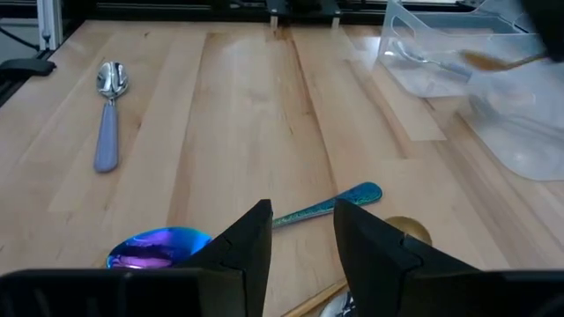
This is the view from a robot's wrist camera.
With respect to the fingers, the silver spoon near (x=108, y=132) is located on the left.
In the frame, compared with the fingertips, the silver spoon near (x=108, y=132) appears higher.
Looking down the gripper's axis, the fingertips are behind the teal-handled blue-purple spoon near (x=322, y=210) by 10.4cm.
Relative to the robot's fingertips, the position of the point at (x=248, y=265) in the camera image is lower.
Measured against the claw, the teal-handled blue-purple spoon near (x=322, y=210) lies right.
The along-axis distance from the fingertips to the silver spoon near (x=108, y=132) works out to 17.4cm.
